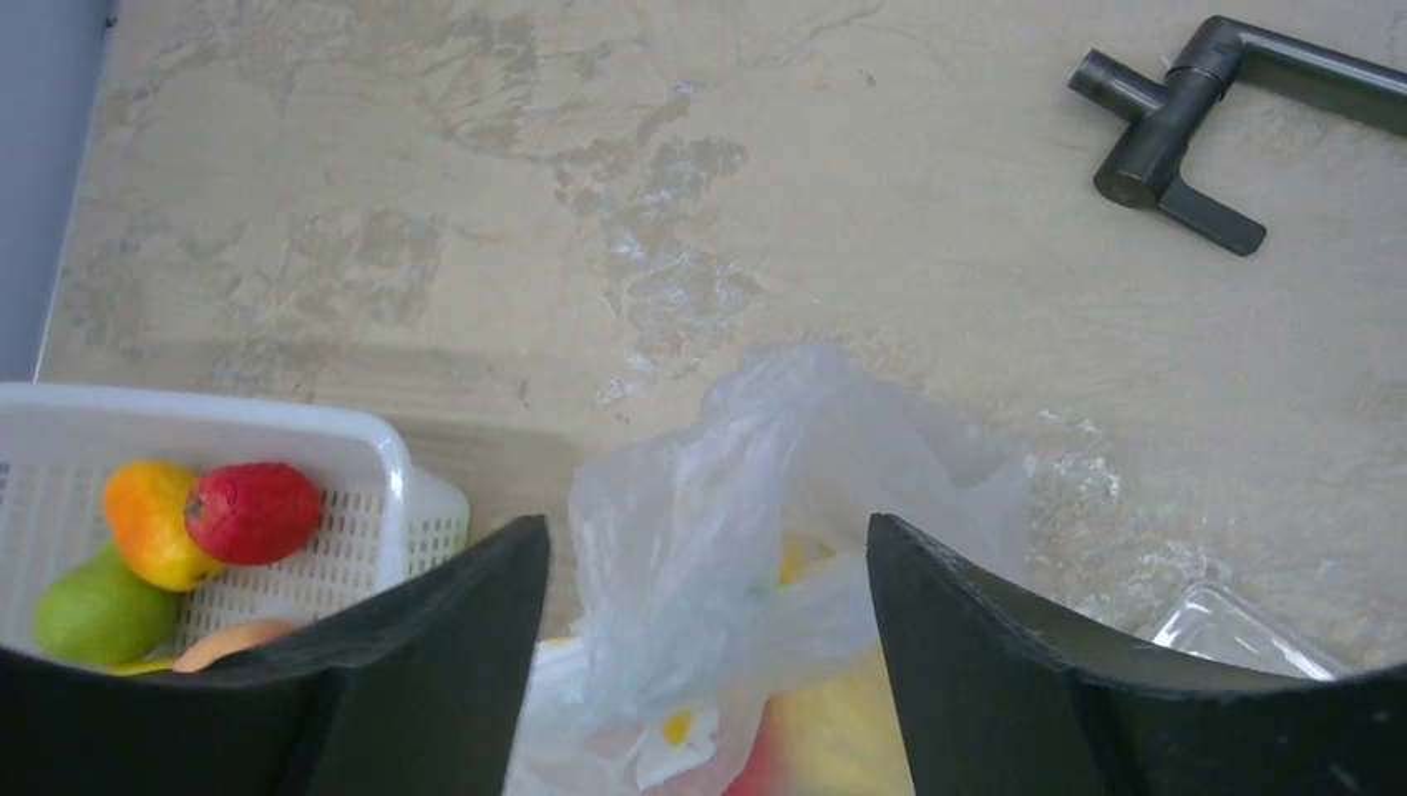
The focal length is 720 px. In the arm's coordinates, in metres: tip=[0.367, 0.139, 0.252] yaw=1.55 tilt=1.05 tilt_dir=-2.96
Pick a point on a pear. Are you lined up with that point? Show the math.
Pear: at (847, 730)
Where the gripper would land if it went straight down: (866, 549)
Offset right in the picture ≈ -0.013 m
Offset up in the picture ≈ -0.087 m
Picture right, in the arm's axes = (cos(yaw), sin(yaw)) = (cos(1.55), sin(1.55)) = (0.021, 1.000)
Picture up, in the arm's axes = (-sin(yaw), cos(yaw)) = (-1.000, 0.021)
Move = offset right × picture right + offset up × picture up = -0.013 × (0.021, 1.000) + (-0.087) × (-1.000, 0.021) = (0.087, -0.015) m
Goal = tip + move = (0.367, 0.139) + (0.087, -0.015) = (0.454, 0.124) m
Distance to move = √(0.087² + (-0.015)²) = 0.088 m
Lined up (within 0.02 m)? 0.088 ≥ 0.02, so no
